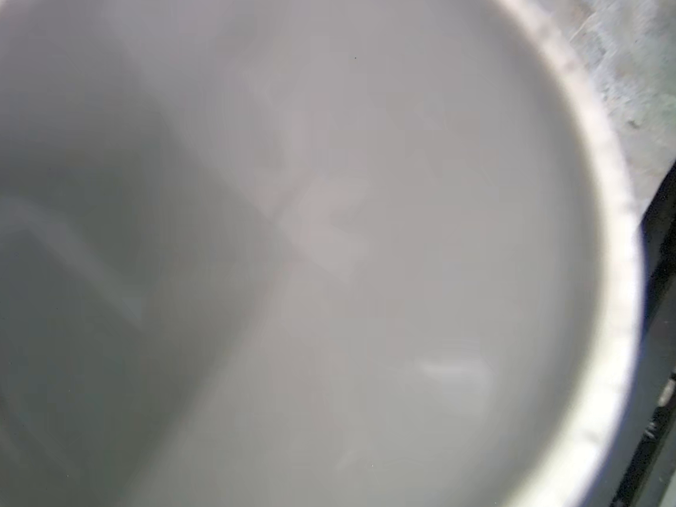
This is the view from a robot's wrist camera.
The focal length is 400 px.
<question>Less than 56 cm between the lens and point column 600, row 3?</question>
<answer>yep</answer>
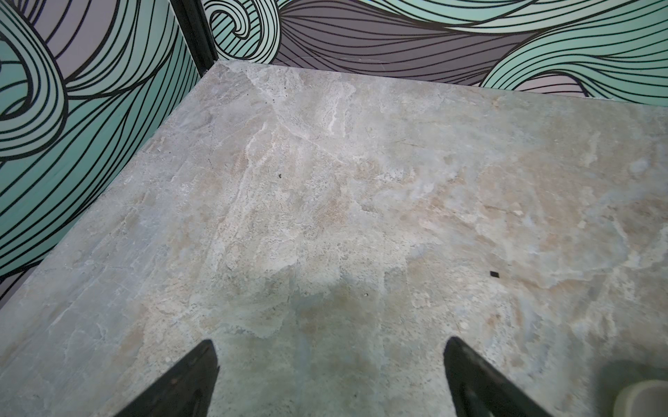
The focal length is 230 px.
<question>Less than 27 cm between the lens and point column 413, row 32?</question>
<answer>nope</answer>
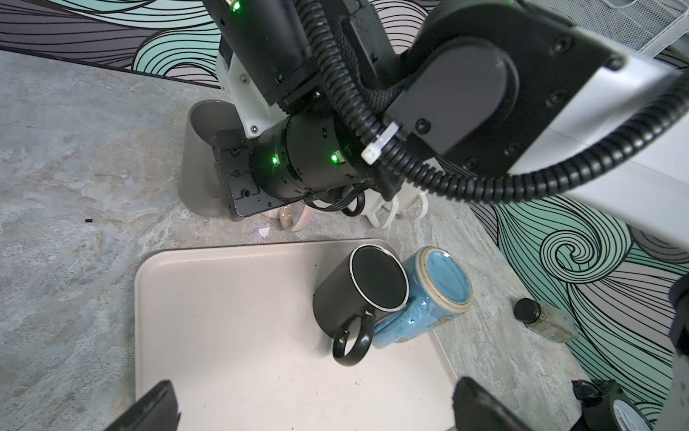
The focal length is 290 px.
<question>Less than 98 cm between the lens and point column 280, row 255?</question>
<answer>yep</answer>
